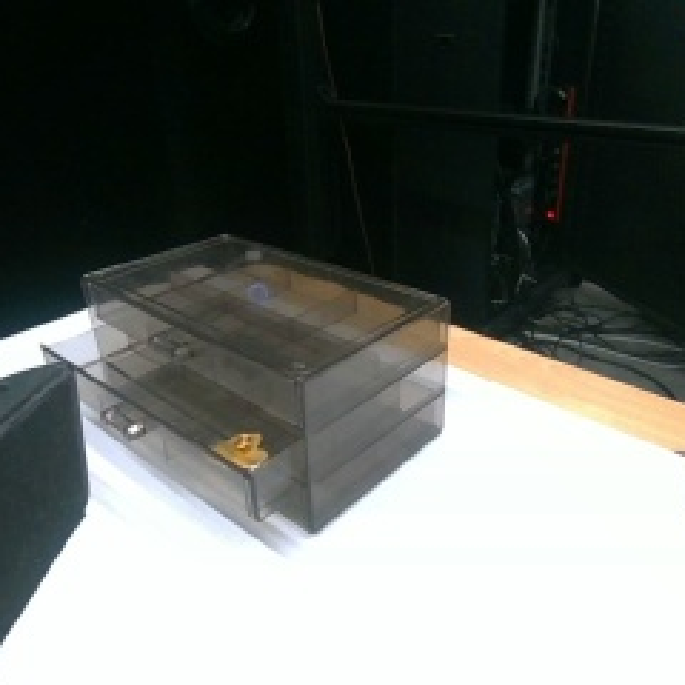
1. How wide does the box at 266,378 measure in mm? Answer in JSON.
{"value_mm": 255}
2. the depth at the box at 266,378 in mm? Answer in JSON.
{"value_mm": 327}
